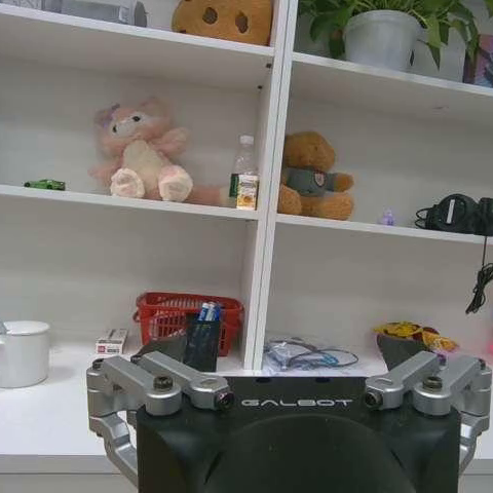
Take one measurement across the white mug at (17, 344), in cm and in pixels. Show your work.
Physical size ~ 11.7 cm
Endpoints: (11, 388), (21, 320)
Size in the image = sqrt((21 - 11)**2 + (388 - 320)**2) = 69 px
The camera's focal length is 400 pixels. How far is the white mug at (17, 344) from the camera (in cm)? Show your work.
Distance = focal length * physical size / size in the image = 400 * 11.7 / 69 = 67.8 cm
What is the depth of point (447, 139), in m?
1.168
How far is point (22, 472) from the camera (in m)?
0.501
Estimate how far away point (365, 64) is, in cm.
92.3
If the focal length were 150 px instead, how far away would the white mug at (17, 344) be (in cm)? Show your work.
Distance = focal length * physical size / size in the image = 150 * 11.7 / 69 = 25.4 cm
